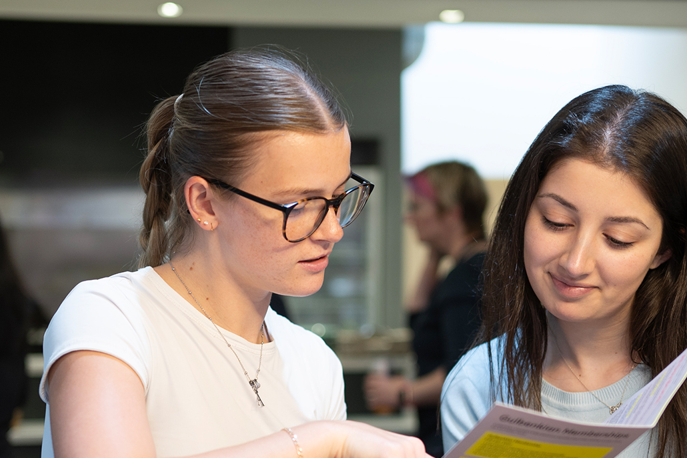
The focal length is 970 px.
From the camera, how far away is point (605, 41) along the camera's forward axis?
19.4 ft

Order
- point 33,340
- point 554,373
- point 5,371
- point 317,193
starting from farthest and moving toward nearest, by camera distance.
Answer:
point 33,340 > point 5,371 > point 554,373 > point 317,193

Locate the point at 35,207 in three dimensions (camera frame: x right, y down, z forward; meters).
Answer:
(-1.85, -0.12, 5.93)

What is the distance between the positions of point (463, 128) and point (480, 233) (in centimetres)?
277

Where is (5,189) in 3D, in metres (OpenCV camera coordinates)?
(-2.00, -0.23, 5.85)

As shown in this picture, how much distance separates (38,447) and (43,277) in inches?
103

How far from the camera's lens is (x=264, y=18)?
350 centimetres

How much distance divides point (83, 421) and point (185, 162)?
0.42 metres

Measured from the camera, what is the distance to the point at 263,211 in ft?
3.92

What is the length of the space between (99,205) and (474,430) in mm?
5449

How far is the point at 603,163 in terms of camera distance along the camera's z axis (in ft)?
4.45

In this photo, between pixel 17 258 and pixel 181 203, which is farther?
pixel 17 258

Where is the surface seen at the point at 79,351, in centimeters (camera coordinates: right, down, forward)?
(-28, 13, 104)

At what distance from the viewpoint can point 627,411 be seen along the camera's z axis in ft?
3.23

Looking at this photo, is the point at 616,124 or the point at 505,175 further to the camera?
the point at 505,175

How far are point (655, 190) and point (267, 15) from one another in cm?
232

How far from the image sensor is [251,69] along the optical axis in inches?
50.1

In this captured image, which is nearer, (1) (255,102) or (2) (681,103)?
(1) (255,102)

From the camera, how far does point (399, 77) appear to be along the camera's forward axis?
6333 millimetres

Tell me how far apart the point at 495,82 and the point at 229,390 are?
15.5ft

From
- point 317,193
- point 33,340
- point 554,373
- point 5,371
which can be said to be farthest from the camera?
point 33,340

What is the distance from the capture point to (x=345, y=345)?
5421 mm

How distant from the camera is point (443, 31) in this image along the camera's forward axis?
579cm
